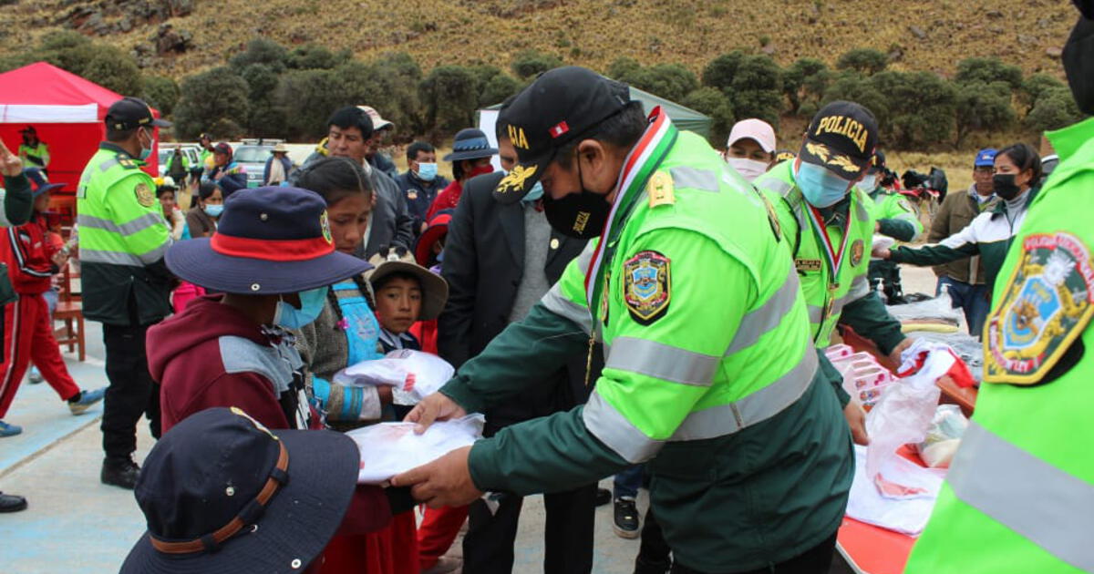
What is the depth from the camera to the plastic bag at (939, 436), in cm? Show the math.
Opposite edges: (957, 406), (927, 466)
Physical size parallel to the image plane ≈ 26.7 cm
Size in the image = √((957 - 927)² + (466 - 406)²) = 67 px
Focal length ≈ 790 px
Depth = focal length · physical size / size in the image = 790 · 26.7 / 67 = 314.8 cm
